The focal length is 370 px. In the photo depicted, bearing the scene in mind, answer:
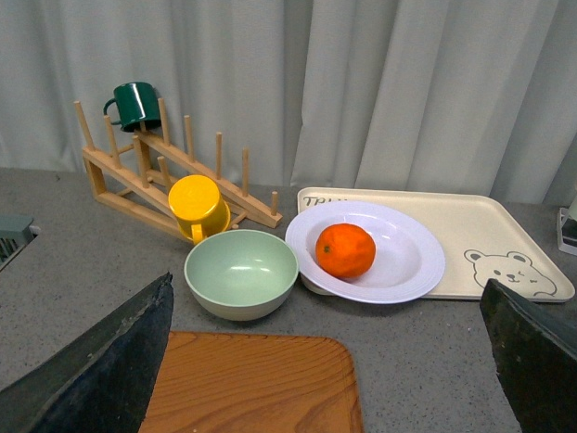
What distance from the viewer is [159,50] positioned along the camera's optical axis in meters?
0.622

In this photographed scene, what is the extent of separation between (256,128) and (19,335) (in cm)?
46.2

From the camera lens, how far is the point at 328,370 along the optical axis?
0.386 m

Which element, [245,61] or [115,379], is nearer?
[115,379]

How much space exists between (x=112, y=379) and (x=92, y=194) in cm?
69.5

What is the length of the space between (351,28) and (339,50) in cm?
3.5

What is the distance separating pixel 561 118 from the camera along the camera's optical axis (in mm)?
652

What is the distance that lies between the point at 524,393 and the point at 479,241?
0.606 m

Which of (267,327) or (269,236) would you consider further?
(269,236)

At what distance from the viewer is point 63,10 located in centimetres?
59.1

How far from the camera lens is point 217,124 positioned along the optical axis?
680 millimetres

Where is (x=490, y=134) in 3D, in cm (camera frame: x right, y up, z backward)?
(36.5, 14.7, -66.5)

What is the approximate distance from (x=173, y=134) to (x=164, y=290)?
65.1 cm

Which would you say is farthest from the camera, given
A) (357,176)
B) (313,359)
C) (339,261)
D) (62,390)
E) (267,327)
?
(357,176)

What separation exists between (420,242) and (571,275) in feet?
0.778

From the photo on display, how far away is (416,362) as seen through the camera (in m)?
0.409

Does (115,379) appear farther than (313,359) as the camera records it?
No

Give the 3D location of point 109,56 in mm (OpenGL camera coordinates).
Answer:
(-305, 274, -634)

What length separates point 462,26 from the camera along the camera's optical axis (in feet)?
1.890

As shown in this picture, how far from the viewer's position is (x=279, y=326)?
0.443m

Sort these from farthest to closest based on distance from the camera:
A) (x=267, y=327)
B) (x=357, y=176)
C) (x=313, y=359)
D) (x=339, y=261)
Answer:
1. (x=357, y=176)
2. (x=339, y=261)
3. (x=267, y=327)
4. (x=313, y=359)

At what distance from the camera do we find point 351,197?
714 millimetres

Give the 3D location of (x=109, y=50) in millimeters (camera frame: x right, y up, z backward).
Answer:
(-303, 282, -629)
